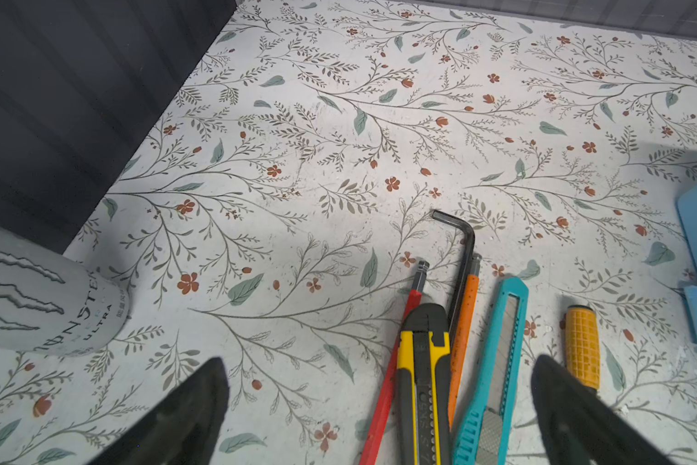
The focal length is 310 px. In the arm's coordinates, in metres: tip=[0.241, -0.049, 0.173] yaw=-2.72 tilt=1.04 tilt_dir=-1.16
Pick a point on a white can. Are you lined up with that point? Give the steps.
White can: pixel (19, 298)
Spot straight below the gripper: (371, 399)
Offset right in the image ≈ -0.202 m
Offset up in the image ≈ 0.043 m
Image right, in the arm's axes = (cos(yaw), sin(yaw)) = (cos(-2.72), sin(-2.72)) = (-0.912, -0.409)
Image up, in the arm's axes = (-sin(yaw), cos(yaw)) = (0.409, -0.912)
Move = offset right × image right + offset up × image up = -0.202 × (-0.912, -0.409) + 0.043 × (0.409, -0.912) = (0.202, 0.043) m
Target = tip + move = (0.241, -0.049) + (0.202, 0.043) = (0.443, -0.006) m
Length of the move = √(0.202² + 0.043²) = 0.207 m
Lined up (within 0.02 m)? 0.207 ≥ 0.02, so no
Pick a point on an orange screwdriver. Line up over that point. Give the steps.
Orange screwdriver: pixel (467, 304)
Spot straight below the gripper: (371, 399)
Offset right in the image ≈ 0.081 m
Offset up in the image ≈ 0.063 m
Image right, in the arm's axes = (cos(yaw), sin(yaw)) = (cos(-2.72), sin(-2.72)) = (-0.912, -0.409)
Image up, in the arm's axes = (-sin(yaw), cos(yaw)) = (0.409, -0.912)
Move = offset right × image right + offset up × image up = 0.081 × (-0.912, -0.409) + 0.063 × (0.409, -0.912) = (-0.048, -0.091) m
Target = tip + move = (0.241, -0.049) + (-0.048, -0.091) = (0.193, -0.140) m
Length of the move = √((-0.048)² + (-0.091)²) = 0.103 m
Lined up to begin with (within 0.02 m)? 0.103 ≥ 0.02, so no
